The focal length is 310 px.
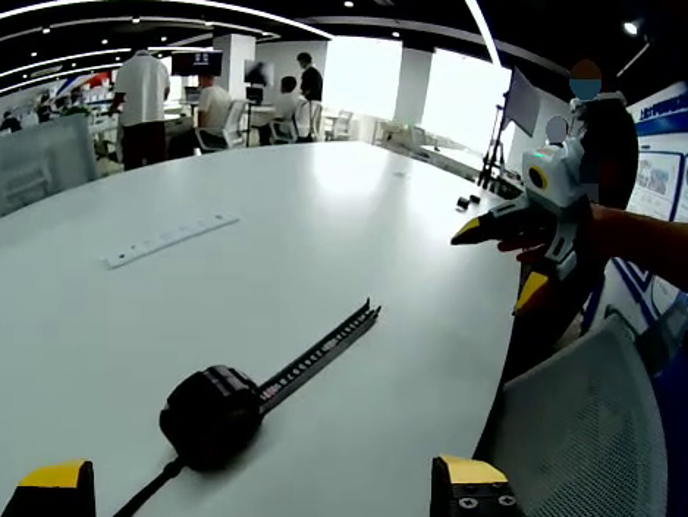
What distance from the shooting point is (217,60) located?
325.1 cm

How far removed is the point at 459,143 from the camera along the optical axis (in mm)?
4844

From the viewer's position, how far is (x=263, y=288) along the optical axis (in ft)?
1.45

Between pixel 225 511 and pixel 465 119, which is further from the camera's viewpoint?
pixel 465 119

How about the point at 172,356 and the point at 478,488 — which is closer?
the point at 478,488

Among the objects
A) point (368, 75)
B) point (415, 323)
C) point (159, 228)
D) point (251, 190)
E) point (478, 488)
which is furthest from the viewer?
point (368, 75)

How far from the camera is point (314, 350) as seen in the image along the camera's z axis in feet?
1.15

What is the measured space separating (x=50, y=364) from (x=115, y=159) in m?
3.90

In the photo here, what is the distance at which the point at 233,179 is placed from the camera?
87.1 centimetres

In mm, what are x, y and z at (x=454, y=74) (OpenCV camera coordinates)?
(2080, -3247, 4559)

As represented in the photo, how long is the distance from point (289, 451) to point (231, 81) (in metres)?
5.68

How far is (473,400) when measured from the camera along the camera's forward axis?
34.6 centimetres

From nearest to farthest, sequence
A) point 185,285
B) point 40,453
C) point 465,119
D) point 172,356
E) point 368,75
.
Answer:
point 40,453, point 172,356, point 185,285, point 465,119, point 368,75

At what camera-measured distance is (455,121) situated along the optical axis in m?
4.79

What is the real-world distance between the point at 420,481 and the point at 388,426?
2.74 inches

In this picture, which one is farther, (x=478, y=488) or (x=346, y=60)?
(x=346, y=60)

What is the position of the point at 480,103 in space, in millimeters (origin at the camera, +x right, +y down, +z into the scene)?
(2405, -2645, 4458)

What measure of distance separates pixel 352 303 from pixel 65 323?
0.42 meters

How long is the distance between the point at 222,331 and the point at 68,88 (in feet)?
23.53

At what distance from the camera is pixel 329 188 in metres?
0.93

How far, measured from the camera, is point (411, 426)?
29.6 centimetres

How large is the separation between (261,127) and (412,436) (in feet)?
14.49

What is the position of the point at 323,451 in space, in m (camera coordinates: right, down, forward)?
(-0.012, 0.177, 0.250)
